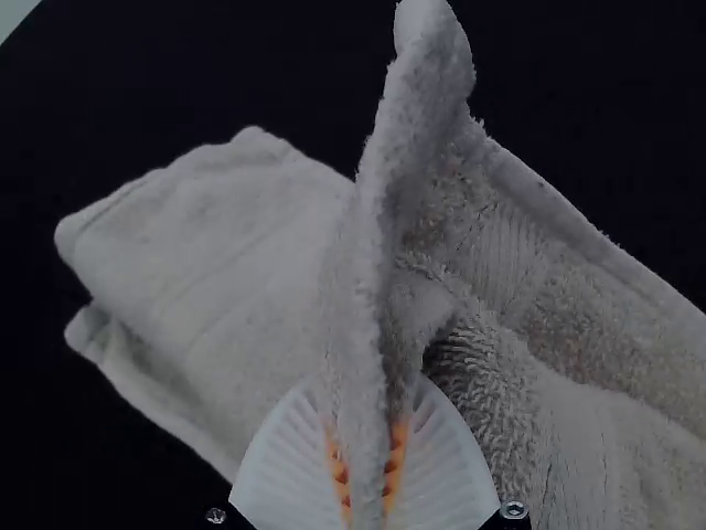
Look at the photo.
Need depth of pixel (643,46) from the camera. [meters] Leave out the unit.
0.25
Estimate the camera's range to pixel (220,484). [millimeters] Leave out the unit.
215
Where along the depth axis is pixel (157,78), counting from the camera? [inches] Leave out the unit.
13
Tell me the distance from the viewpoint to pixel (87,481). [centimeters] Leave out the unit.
23
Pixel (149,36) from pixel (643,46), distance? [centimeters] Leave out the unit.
31
